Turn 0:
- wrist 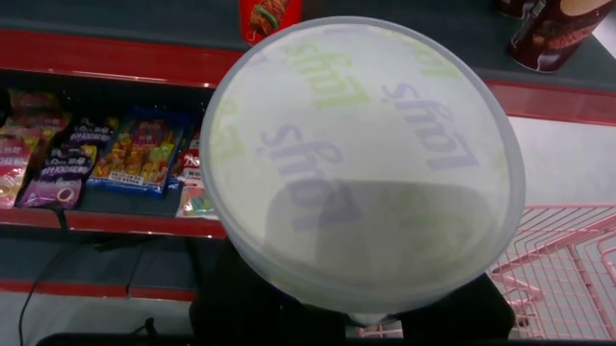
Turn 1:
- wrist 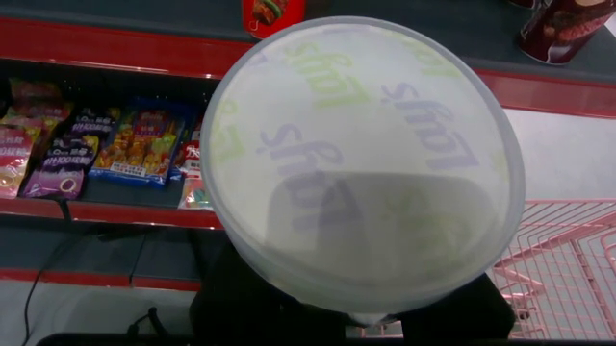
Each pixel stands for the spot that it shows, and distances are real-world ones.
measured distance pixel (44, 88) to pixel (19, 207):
30.9 cm
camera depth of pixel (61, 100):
78.9 cm
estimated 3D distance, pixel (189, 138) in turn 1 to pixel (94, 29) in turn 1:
44.7 cm
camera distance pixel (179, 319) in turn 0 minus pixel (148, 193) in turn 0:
29.8 cm
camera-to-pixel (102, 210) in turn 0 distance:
67.1 cm
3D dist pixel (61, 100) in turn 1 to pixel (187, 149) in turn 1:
37.5 cm
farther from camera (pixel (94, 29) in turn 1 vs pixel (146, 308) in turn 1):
Pixel (146, 308) in turn 1
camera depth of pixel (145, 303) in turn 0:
99.9 cm
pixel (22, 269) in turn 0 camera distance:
96.6 cm
